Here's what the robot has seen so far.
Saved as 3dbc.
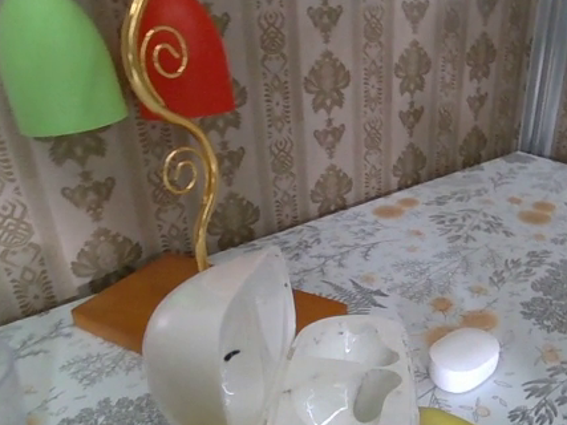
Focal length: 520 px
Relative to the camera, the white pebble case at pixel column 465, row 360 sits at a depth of 35.4 cm.
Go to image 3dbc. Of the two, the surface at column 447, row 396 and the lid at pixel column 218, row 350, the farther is the surface at column 447, row 396.
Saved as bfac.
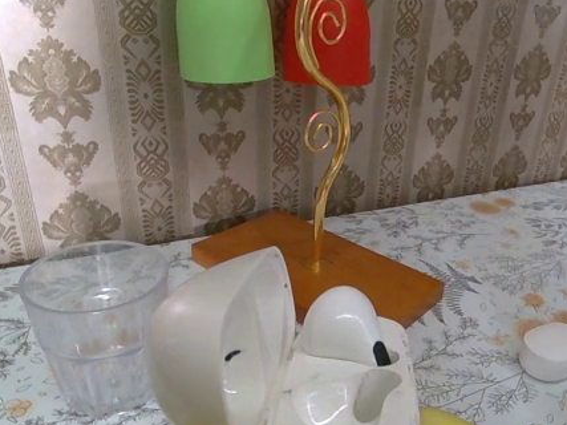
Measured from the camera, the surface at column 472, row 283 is 48.8 cm away.
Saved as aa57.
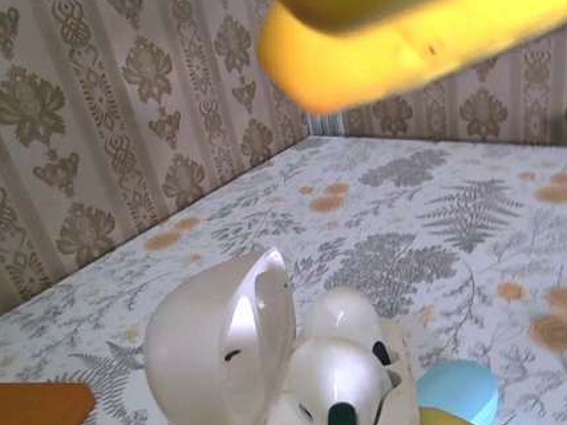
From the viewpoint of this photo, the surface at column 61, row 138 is 54.3 cm away.
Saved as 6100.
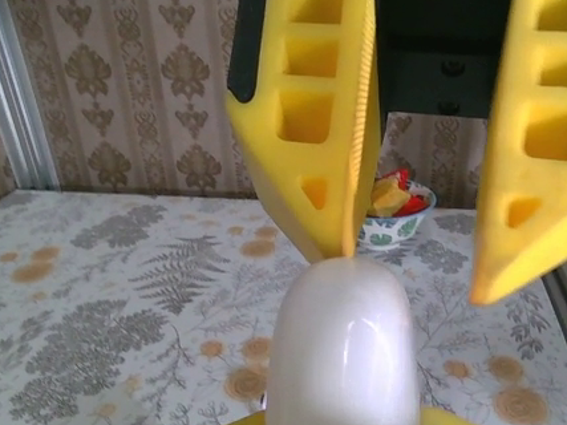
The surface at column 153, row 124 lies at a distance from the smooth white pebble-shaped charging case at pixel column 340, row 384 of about 75.3 cm.
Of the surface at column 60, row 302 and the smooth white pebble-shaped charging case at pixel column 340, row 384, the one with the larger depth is the surface at column 60, row 302.
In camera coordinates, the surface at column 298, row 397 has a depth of 6.0 cm.
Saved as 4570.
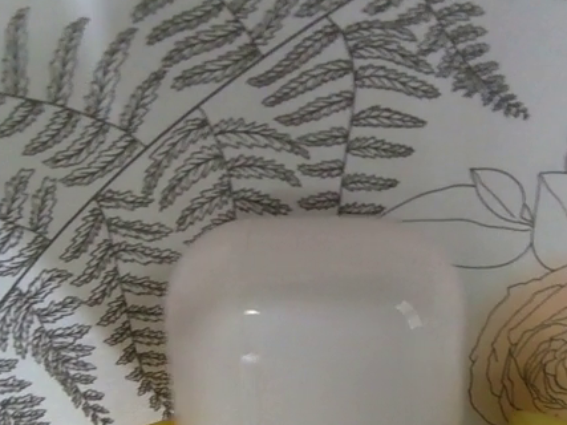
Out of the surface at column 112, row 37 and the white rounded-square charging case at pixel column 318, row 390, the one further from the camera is the surface at column 112, row 37.
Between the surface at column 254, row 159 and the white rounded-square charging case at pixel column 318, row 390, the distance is 3.9 cm.
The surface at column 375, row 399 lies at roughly 6.8 cm from the camera.
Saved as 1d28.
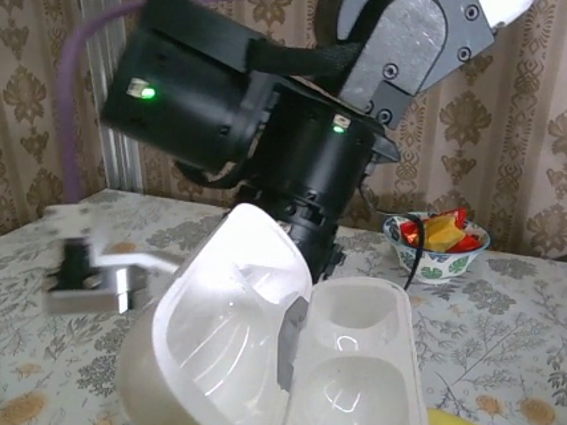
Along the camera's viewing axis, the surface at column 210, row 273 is 7.7 cm out.
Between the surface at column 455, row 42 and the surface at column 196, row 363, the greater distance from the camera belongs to the surface at column 455, row 42.
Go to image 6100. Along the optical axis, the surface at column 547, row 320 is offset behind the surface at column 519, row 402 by 8.3 cm.
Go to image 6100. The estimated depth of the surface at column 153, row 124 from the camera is 77.3 cm.
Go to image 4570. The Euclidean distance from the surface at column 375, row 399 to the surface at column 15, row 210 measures 7.1 cm.
